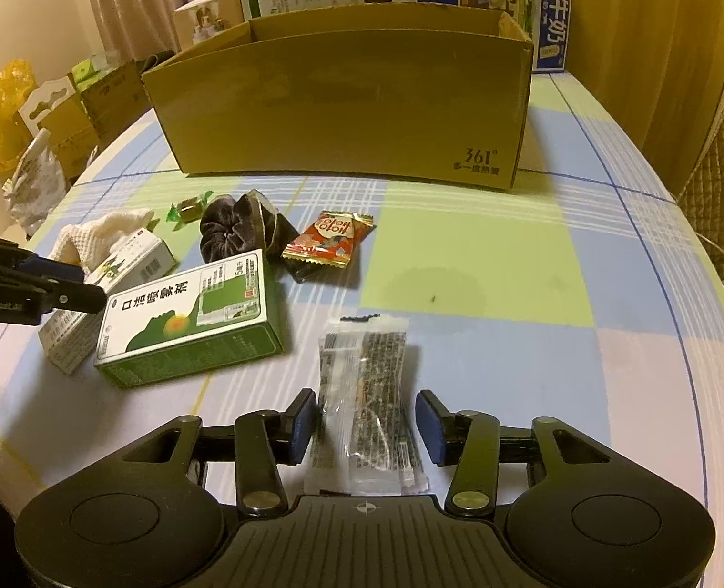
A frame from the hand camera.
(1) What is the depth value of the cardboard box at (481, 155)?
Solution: The depth is 10.0 in.
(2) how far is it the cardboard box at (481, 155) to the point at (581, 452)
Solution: Just about 9.4 in.
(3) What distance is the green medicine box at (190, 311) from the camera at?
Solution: 7.1 in, roughly.
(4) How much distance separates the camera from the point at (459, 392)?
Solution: 6.8 in.
